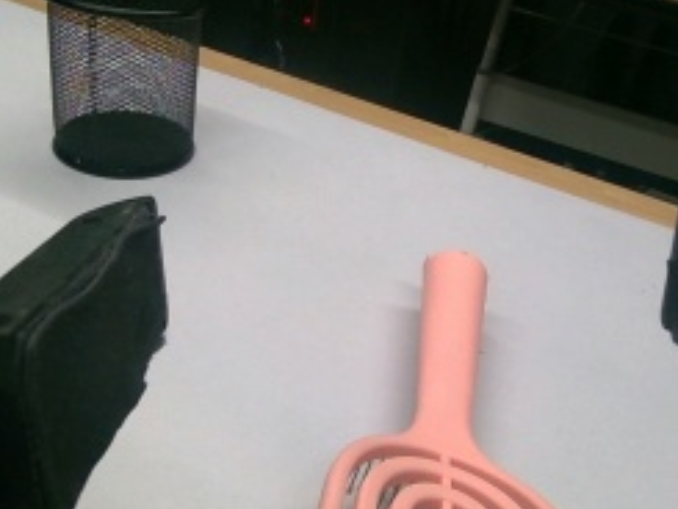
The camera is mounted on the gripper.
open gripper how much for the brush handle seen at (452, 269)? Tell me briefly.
0.021 m wide.
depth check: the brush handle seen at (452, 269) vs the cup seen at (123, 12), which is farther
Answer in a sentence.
The cup lies farther out.
